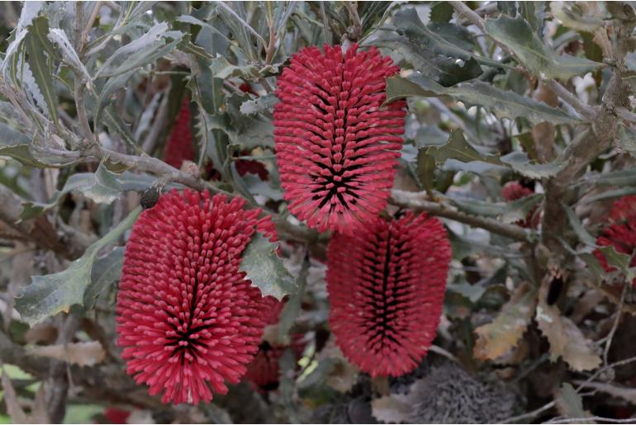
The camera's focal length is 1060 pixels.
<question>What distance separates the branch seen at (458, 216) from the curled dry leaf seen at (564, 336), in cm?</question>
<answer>9.4 centimetres</answer>
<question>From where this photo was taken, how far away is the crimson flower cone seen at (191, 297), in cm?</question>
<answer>50.1 centimetres</answer>
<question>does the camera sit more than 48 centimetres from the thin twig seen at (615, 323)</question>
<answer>yes</answer>
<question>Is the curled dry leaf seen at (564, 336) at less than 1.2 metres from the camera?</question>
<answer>yes</answer>
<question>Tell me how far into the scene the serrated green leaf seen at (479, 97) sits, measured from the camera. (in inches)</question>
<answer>20.4 inches</answer>
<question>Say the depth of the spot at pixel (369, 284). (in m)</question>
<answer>0.555 metres</answer>
